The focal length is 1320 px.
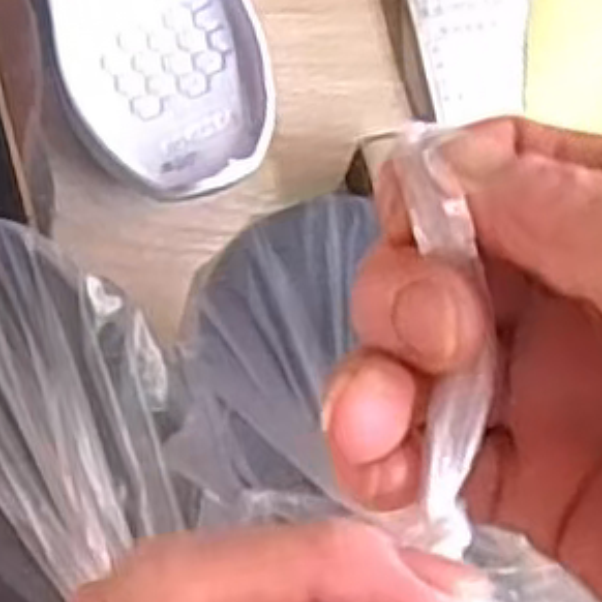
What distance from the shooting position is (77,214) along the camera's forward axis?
0.604 meters

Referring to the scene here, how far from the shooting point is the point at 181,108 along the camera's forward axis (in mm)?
614

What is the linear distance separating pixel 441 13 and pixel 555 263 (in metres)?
0.445

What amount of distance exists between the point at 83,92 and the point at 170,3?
65mm

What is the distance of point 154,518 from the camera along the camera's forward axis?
0.976ft

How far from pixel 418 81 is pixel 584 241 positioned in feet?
1.407

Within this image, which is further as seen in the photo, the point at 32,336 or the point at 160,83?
the point at 160,83

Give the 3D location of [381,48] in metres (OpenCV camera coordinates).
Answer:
(0.040, -0.125, 0.662)

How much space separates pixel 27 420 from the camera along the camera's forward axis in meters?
0.310

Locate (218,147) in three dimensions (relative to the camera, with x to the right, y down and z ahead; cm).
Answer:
(-3.8, -6.9, 59.9)

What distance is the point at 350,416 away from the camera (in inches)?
9.12

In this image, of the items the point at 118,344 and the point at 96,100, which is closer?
the point at 118,344

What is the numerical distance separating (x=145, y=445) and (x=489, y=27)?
0.408 m

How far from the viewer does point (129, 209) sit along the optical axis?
60.7cm

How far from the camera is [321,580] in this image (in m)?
0.211

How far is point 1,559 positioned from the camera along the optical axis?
29.7cm

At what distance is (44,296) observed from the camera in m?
0.335

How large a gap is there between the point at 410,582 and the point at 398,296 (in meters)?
0.055

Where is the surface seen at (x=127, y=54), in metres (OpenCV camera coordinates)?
(-0.083, -0.118, 0.628)
